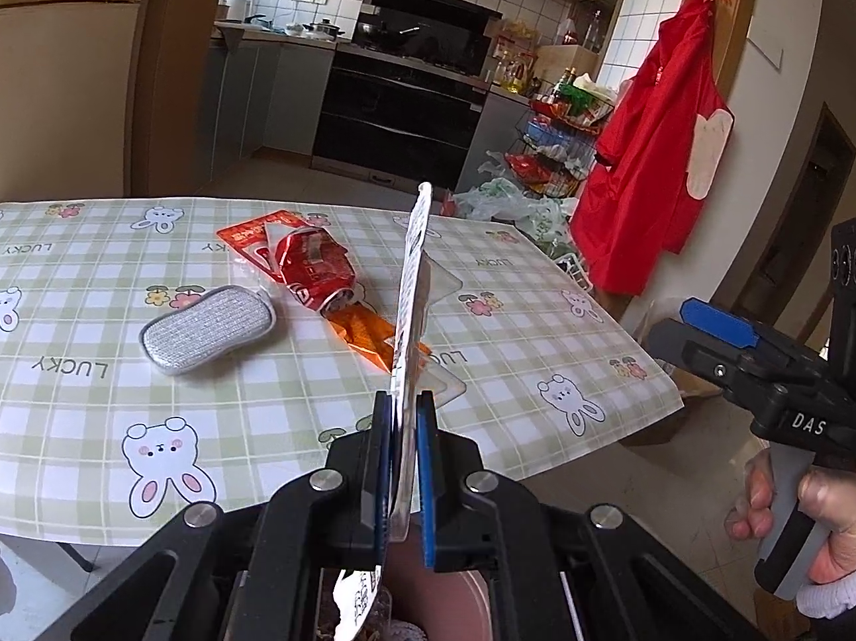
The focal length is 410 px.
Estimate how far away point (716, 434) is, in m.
1.289
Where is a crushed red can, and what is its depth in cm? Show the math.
Position in the image: (317, 270)
Edges: (300, 227), (331, 308)
Apparent span = √((331 − 300)² + (308 − 227)²) = 87 px
True span ≈ 10.4 cm
Distance from the camera = focal length × true span / apparent span = 410 × 10.4 / 87 = 49.0 cm
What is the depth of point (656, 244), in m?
0.977
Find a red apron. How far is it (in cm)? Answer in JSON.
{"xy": [663, 142], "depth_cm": 87.0}
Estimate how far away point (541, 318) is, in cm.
63.3
